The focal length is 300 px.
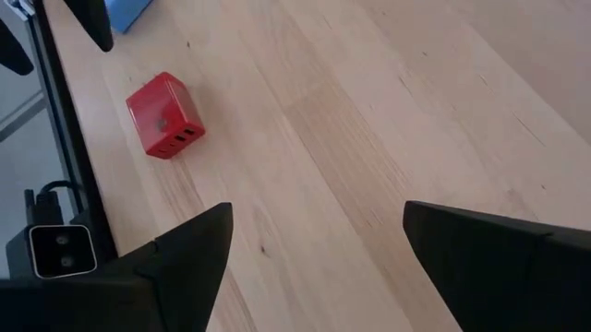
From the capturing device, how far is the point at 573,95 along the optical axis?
17.8cm

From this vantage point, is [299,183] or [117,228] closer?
[299,183]

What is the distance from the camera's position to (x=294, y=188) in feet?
0.723

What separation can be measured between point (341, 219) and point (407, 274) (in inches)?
2.10

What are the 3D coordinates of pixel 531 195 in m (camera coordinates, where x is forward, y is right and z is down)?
(0.175, 0.139, 0.018)

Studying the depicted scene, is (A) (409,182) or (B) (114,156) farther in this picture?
(B) (114,156)

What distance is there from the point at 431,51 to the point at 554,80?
0.244 feet

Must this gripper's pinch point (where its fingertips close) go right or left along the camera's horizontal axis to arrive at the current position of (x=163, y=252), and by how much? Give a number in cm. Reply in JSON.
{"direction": "left", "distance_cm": 4.0}

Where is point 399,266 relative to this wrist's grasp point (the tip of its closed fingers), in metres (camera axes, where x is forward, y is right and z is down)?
(0.080, 0.056, 0.046)

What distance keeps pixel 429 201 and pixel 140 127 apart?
0.730 feet

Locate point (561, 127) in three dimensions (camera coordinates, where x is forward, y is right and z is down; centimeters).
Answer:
(17.7, 15.9, -2.2)

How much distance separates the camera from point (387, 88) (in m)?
0.214

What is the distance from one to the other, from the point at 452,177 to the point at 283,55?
157 mm

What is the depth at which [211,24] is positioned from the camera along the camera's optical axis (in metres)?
0.276

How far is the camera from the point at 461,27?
206 mm

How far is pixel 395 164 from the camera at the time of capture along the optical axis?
202 millimetres

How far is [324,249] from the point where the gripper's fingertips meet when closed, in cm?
10.4

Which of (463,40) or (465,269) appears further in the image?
(463,40)

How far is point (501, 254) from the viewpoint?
0.211 feet

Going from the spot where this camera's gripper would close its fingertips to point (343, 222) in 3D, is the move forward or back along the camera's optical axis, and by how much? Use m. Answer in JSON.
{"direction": "forward", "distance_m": 0.096}

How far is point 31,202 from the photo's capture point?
0.242 m

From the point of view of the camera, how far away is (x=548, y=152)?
17.6 cm

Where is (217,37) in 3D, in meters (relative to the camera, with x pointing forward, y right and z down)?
(0.271, -0.070, -0.116)

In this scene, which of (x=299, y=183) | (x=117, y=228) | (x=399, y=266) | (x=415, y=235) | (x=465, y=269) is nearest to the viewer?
(x=465, y=269)

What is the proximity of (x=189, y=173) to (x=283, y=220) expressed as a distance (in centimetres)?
9.3

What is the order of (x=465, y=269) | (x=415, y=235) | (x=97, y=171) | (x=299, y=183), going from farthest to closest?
(x=97, y=171)
(x=299, y=183)
(x=415, y=235)
(x=465, y=269)
